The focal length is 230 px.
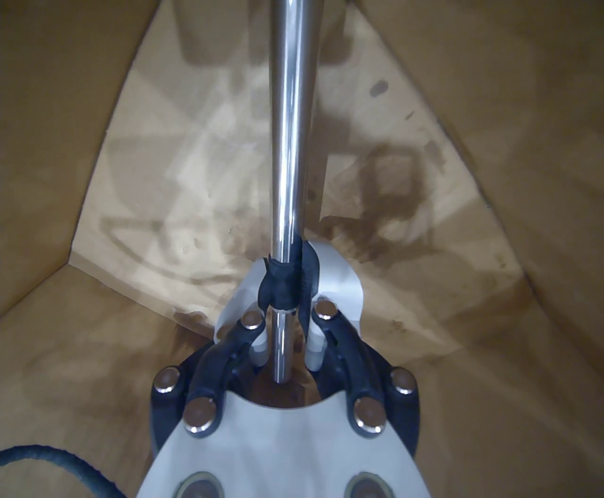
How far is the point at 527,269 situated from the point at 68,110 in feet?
0.852

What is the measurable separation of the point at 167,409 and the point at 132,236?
0.123 meters

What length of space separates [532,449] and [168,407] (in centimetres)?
21.3

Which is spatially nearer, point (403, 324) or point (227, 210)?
point (227, 210)

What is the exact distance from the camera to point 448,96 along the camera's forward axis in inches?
3.17

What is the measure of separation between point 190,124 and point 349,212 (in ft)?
0.306

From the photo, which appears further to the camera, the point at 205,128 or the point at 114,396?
the point at 114,396

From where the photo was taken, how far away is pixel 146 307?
0.180 metres

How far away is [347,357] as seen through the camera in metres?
0.070

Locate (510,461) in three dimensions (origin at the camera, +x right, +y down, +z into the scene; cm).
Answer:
(14.1, 13.6, 13.4)

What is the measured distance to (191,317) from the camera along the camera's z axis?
18.6 centimetres

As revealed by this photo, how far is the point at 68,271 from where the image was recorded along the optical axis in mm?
159

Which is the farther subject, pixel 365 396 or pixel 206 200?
pixel 206 200

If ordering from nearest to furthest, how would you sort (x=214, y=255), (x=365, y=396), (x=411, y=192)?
1. (x=365, y=396)
2. (x=411, y=192)
3. (x=214, y=255)

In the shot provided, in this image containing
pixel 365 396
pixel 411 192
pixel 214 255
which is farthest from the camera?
pixel 214 255

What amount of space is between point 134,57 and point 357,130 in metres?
0.106

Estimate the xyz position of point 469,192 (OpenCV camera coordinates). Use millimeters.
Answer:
(94, -32, 118)

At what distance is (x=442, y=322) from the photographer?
6.87 inches

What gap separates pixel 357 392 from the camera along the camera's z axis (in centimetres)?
6.1

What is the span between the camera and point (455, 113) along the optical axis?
86 millimetres

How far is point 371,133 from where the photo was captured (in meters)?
0.105

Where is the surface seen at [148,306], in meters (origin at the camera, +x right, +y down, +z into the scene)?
(-0.116, 0.043, 0.180)

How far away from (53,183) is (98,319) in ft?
0.313
